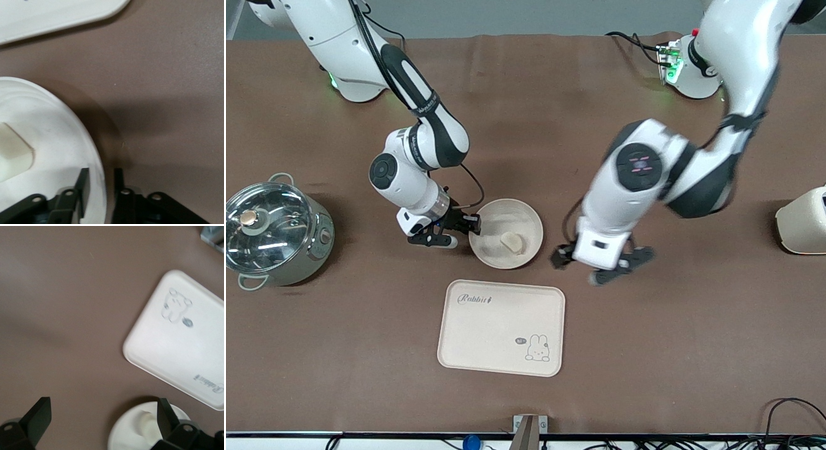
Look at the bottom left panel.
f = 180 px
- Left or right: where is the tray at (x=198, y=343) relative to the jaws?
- right
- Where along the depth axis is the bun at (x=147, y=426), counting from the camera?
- ~376 mm
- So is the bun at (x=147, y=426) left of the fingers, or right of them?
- right
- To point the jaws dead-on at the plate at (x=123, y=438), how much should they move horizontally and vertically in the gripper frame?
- right 28 mm and down 173 mm
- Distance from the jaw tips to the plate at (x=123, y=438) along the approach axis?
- ~215 mm
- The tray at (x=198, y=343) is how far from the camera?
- ~398 mm
